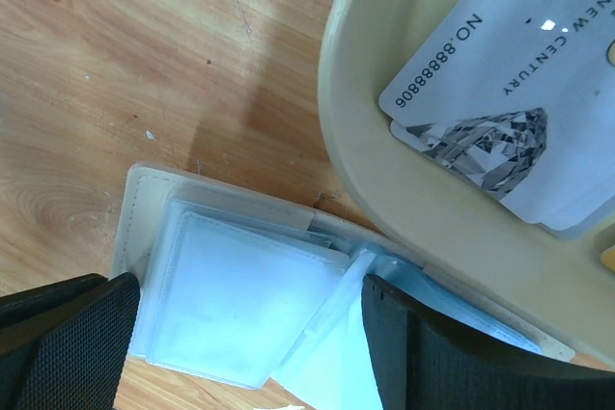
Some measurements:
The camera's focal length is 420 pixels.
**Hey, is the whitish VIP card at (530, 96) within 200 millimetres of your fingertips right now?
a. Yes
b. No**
a

